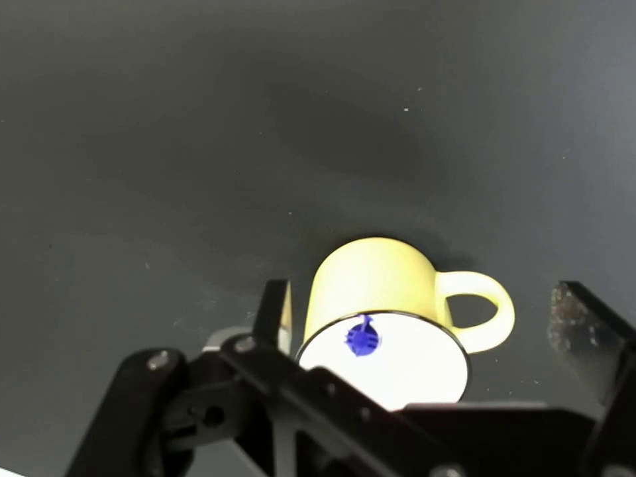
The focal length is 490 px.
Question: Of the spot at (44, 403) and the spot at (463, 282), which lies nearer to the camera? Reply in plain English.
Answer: The spot at (463, 282) is nearer the lens.

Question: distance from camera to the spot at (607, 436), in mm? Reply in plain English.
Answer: It's about 75 mm away.

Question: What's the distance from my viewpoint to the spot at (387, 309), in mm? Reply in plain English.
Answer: The depth is 244 mm.

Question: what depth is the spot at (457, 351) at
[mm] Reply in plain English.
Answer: 252 mm from the camera.

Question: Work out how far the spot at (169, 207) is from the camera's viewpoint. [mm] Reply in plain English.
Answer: 316 mm from the camera.

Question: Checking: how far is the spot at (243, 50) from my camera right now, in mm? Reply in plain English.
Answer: The depth is 266 mm.

